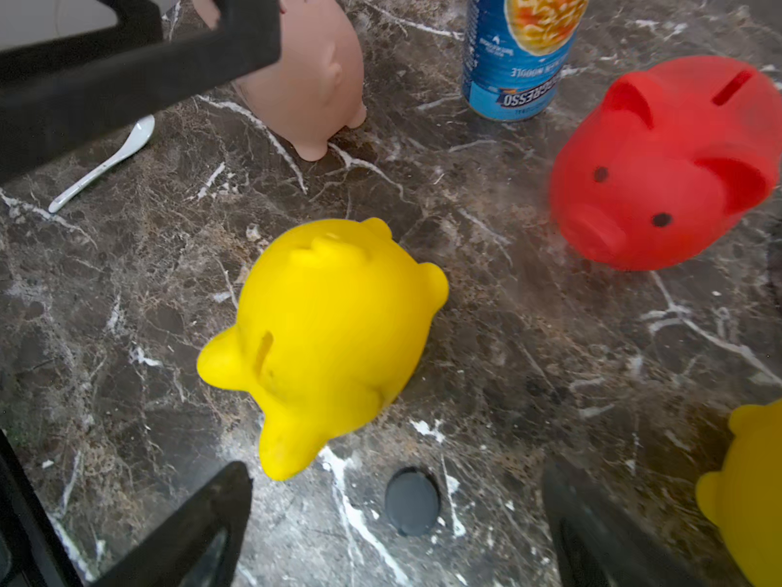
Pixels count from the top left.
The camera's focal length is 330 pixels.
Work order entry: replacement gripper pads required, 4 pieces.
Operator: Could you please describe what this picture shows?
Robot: Seen from above between dark gripper parts, several piggy banks in yellow, red and pink sit on a brown marble-patterned surface with a blue can, a small white spoon and a small dark disc.
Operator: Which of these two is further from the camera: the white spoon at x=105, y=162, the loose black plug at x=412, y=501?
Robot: white spoon
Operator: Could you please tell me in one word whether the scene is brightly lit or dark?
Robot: Bright
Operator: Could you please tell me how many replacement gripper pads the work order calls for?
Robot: The work order calls for 4 pieces.
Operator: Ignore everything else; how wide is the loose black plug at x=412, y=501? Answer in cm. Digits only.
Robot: 4
